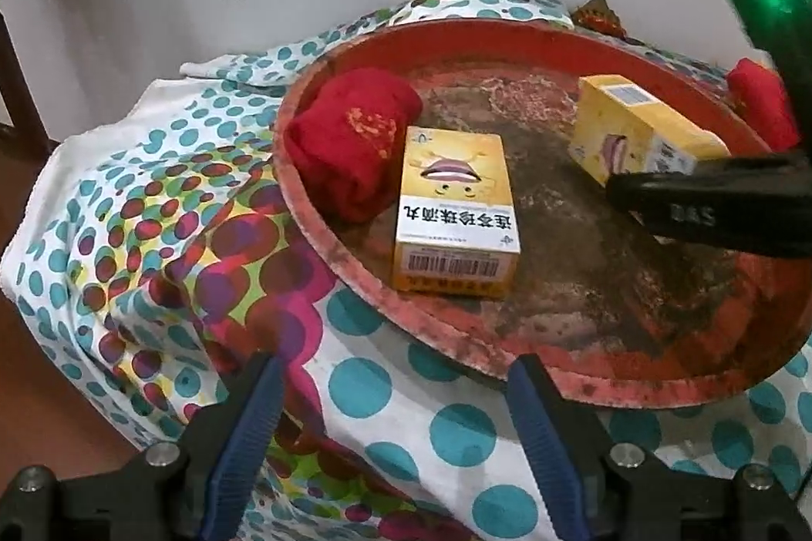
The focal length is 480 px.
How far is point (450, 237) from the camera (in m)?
0.188
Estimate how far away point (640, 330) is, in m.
0.194
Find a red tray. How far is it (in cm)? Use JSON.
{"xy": [631, 319], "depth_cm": 19.8}
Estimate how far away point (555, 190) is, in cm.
26.2
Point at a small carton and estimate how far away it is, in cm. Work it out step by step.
Position in the image: (459, 242)
Edges: (399, 207), (515, 218)
Size in the image = sqrt((515 - 399)**2 + (218 - 207)**2) = 117 px
Physical size ~ 5.0 cm
Distance = focal length * physical size / size in the image = 480 * 5.0 / 117 = 20.5 cm
